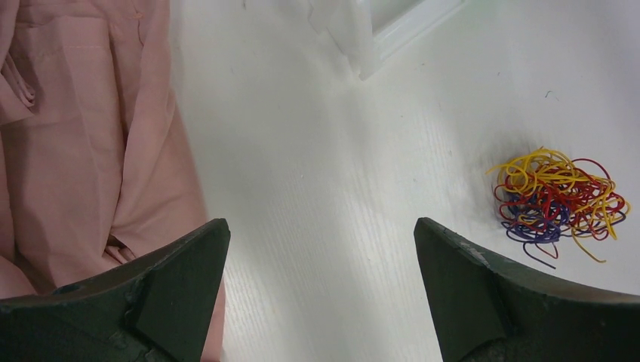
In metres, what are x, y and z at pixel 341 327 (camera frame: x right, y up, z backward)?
(0.014, -0.129, -0.287)

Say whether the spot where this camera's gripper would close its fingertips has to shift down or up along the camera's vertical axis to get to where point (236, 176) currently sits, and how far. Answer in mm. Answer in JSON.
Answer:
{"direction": "up", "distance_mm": 23}

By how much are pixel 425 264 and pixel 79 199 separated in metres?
0.215

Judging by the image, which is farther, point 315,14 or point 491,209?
point 491,209

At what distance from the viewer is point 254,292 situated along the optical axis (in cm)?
26.5

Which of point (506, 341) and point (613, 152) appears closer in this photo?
point (506, 341)

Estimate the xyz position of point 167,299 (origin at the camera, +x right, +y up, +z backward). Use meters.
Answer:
(-0.044, -0.033, -0.090)

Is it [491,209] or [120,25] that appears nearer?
[120,25]

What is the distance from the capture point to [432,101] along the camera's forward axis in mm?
291

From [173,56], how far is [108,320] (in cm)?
22.0

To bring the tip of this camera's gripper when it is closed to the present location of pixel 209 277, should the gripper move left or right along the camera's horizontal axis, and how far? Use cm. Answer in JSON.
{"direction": "left", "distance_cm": 4.2}

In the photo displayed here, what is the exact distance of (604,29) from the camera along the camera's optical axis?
331 mm

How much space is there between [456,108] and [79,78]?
0.291 metres

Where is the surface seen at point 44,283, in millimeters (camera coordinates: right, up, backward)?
(-181, -65, -208)

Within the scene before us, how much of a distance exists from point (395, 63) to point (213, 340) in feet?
0.885

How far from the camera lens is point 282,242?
0.268 m

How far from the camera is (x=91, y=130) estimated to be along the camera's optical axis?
20.5 cm

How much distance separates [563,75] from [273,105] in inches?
11.47

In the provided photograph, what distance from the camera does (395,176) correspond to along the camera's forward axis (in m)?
0.288

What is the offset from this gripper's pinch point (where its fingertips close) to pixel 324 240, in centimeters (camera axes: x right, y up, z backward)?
(0.2, -3.1, -12.8)

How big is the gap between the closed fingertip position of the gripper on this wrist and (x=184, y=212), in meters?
0.127

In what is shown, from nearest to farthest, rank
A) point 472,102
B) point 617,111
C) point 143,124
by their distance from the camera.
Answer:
point 143,124 < point 472,102 < point 617,111

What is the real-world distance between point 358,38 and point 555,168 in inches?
8.25

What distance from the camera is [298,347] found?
278 mm

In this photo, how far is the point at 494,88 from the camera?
306 mm

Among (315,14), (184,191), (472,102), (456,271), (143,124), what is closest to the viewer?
(456,271)

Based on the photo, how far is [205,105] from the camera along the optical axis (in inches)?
9.68
